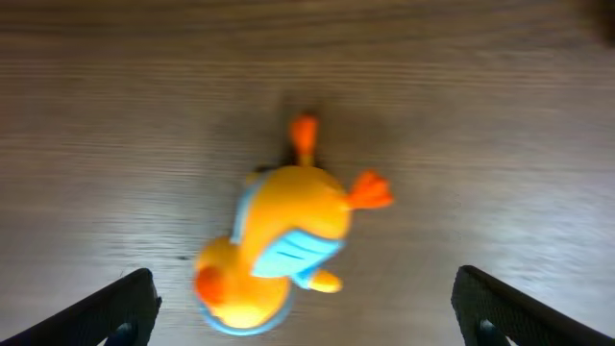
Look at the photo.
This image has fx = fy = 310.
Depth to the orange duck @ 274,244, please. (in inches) 5.6 in
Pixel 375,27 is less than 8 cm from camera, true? no
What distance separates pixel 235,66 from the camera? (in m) 0.168 m
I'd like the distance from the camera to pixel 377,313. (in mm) 210 mm
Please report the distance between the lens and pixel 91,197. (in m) 0.202 m
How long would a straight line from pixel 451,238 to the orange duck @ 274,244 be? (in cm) 11.2 cm
